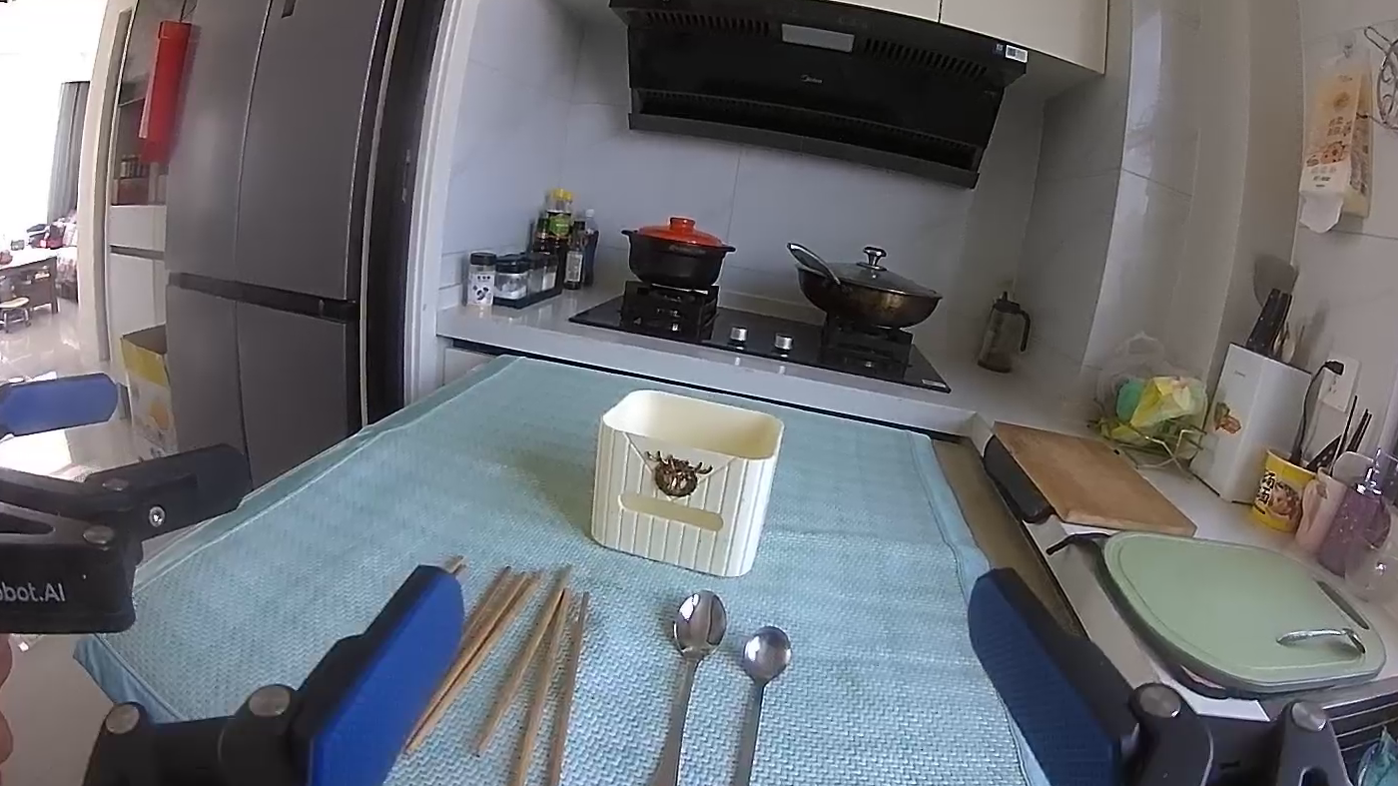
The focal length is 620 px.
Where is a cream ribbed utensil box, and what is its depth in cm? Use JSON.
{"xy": [681, 469], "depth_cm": 53.2}
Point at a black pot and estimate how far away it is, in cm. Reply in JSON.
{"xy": [670, 262], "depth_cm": 127.5}
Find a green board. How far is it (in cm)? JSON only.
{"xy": [1219, 604], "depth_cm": 42.5}
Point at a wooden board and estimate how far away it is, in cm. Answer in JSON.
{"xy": [1091, 487], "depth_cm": 67.9}
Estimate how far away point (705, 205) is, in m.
1.559
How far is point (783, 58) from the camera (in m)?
1.252
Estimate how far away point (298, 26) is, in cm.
94.8
